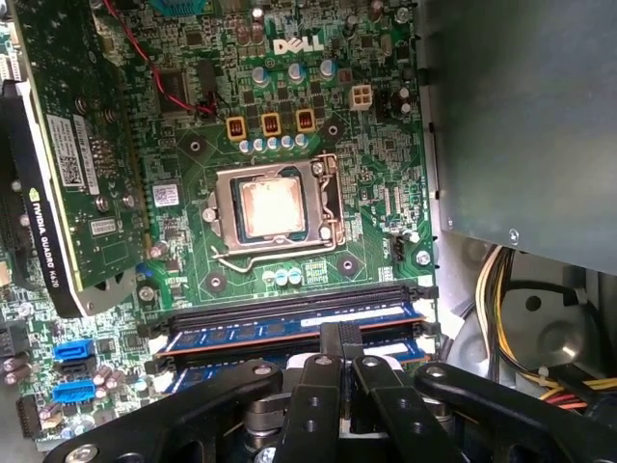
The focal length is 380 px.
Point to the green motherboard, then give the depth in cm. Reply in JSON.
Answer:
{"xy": [318, 107], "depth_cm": 20.5}

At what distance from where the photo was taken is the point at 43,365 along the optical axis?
0.21m

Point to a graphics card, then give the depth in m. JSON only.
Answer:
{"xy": [67, 164], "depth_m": 0.142}

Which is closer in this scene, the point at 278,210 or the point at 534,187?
the point at 534,187

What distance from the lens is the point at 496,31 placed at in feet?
0.48

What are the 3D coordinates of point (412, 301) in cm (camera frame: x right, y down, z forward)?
(5.6, 3.6, 20.9)

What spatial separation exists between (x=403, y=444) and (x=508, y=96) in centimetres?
13.0

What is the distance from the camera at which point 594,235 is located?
0.361 feet

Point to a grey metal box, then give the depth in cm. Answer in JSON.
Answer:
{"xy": [521, 116], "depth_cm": 13.7}

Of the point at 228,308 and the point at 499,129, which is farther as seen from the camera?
the point at 228,308

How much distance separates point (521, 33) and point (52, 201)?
0.18 metres

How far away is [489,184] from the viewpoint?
16.6 centimetres

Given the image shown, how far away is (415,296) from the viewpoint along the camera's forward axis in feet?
0.68

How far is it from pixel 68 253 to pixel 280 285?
0.356 ft

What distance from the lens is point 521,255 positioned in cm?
23.1

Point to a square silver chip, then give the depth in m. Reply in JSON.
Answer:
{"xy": [272, 206], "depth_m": 0.207}

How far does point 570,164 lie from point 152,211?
19.1 centimetres

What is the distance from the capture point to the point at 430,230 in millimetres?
217

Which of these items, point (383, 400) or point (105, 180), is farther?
point (105, 180)

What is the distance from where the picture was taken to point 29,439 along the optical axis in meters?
0.22

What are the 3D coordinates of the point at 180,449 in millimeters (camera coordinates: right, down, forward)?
(-29, 48, 85)
